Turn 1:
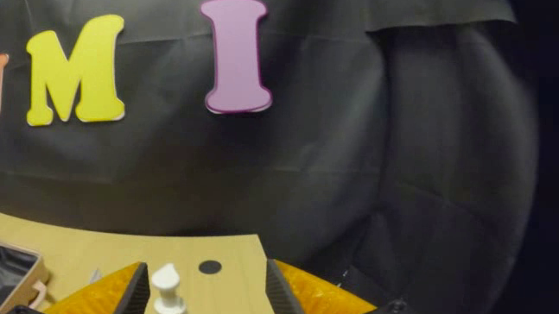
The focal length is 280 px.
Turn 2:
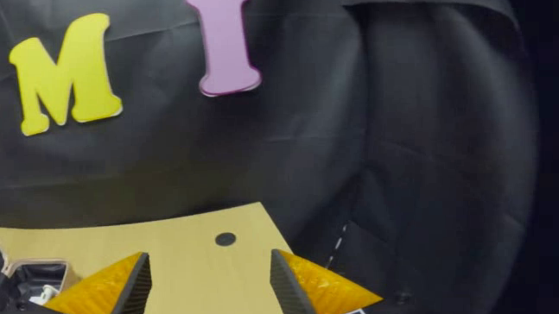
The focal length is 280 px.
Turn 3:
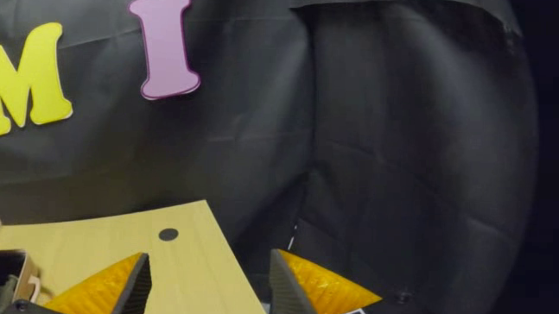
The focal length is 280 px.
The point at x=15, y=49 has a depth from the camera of 460 mm.
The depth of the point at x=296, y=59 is 837 mm.
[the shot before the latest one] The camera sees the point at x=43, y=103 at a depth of 558 mm.
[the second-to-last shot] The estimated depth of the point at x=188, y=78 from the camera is 673 mm.
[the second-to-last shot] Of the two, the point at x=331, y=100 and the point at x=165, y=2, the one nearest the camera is the point at x=165, y=2.
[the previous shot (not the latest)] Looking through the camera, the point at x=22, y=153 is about 560 mm away.
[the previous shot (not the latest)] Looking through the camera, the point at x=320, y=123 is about 850 mm away.
